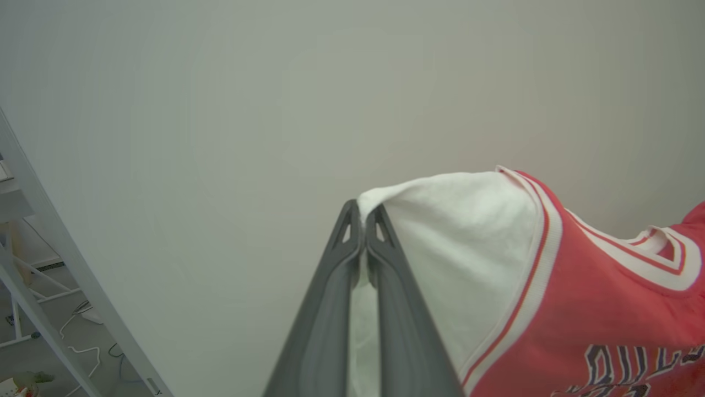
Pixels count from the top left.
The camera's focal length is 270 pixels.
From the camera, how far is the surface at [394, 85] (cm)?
26.3cm

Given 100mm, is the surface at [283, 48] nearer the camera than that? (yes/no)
no

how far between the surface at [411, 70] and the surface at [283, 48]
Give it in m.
0.125m

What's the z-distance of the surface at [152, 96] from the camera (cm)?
27.3cm

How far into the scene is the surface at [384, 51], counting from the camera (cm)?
25.4cm

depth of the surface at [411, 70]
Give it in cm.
25.9cm

